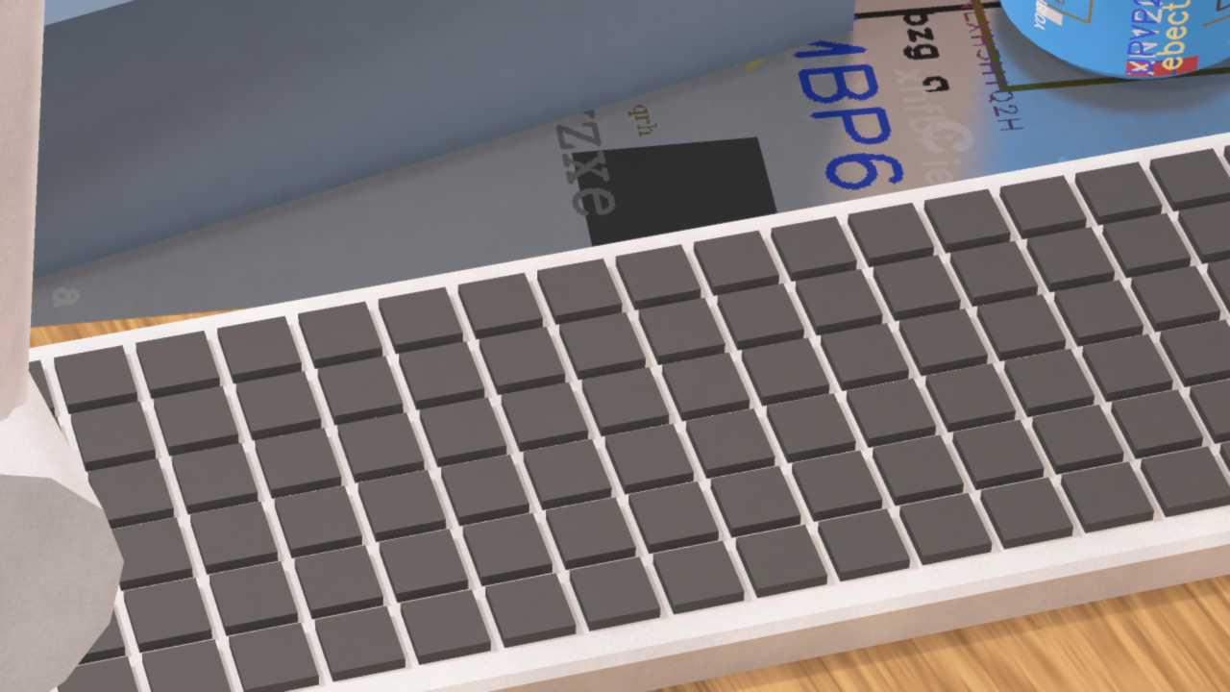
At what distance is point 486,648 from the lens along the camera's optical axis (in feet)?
3.458

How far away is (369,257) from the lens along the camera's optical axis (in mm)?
1166

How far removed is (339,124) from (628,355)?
0.336ft

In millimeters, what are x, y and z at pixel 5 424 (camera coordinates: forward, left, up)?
(830, 103, -13)

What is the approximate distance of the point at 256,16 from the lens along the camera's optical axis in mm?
1136

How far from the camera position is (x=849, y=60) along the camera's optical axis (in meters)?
1.222

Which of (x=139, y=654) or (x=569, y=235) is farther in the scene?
(x=569, y=235)

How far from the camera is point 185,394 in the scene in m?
1.106

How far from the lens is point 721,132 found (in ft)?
3.942

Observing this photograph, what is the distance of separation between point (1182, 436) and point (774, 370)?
0.094 m

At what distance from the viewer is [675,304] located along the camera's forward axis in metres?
1.131

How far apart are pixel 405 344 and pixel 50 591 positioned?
0.286 meters

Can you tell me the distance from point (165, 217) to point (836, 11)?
0.591 feet

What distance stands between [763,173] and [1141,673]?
0.181 metres

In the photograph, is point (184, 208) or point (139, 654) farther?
point (184, 208)

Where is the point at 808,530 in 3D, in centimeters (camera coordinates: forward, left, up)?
(108.3, -4.3, -4.1)

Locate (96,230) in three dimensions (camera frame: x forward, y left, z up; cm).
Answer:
(115.7, 12.2, 2.7)

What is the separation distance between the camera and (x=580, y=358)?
111.7cm

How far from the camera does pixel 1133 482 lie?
109.2cm

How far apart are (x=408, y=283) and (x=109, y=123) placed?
79mm

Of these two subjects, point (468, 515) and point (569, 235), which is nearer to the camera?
point (468, 515)
